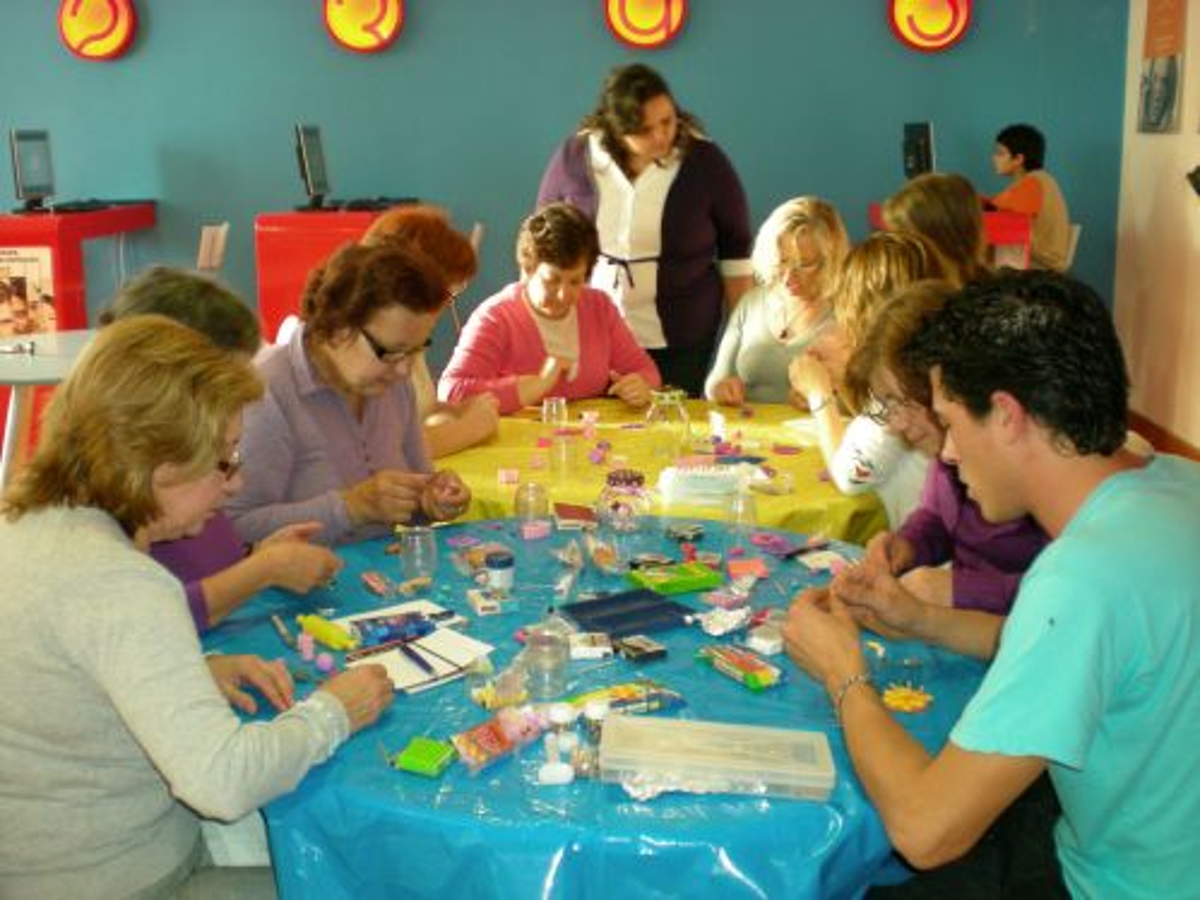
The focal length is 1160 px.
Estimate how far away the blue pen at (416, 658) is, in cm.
187.1
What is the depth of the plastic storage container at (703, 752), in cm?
150.8
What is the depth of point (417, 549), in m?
2.355
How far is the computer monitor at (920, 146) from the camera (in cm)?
655.5
